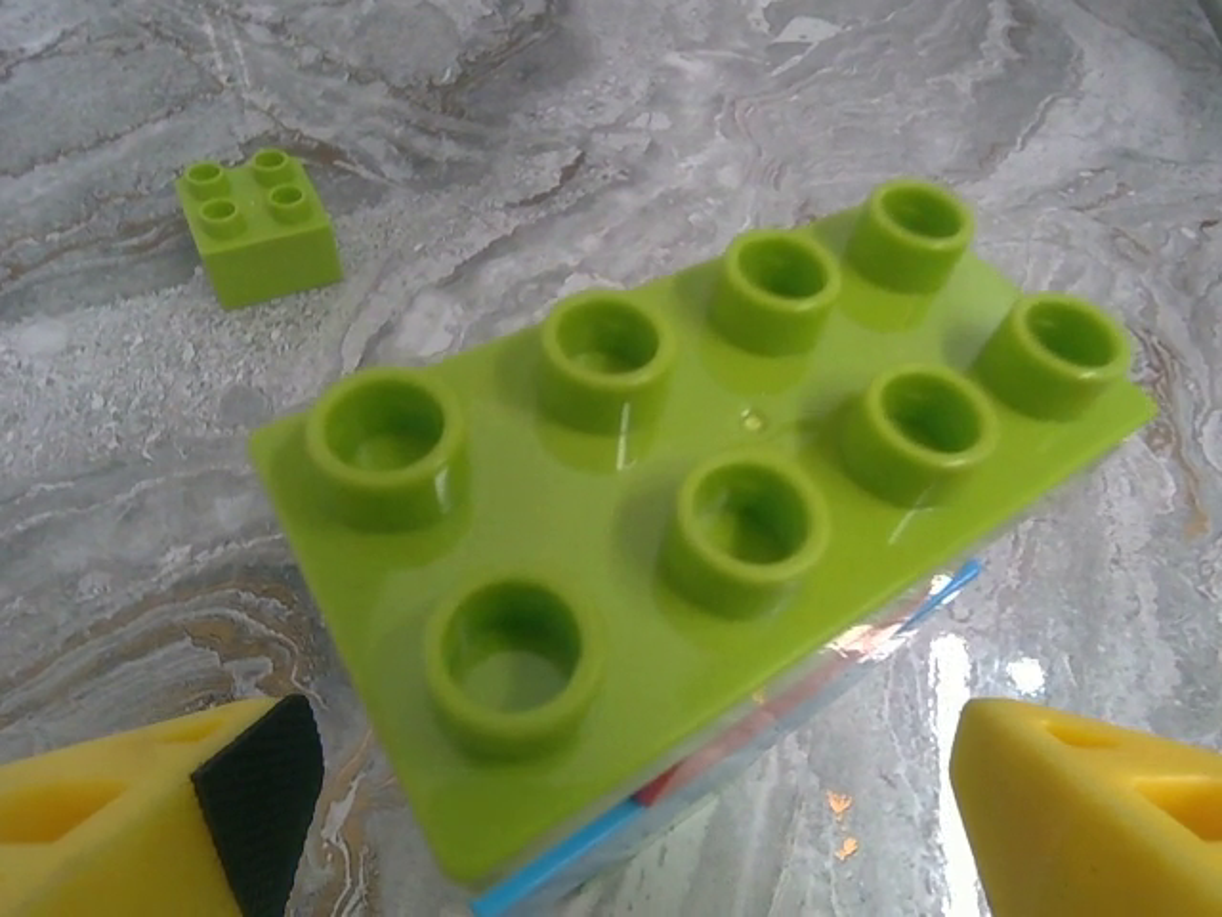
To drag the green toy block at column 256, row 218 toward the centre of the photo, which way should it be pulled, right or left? Right.
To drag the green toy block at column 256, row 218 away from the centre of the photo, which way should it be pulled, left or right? Left.
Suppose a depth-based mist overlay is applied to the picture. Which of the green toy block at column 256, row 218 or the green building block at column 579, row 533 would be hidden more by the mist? The green toy block.
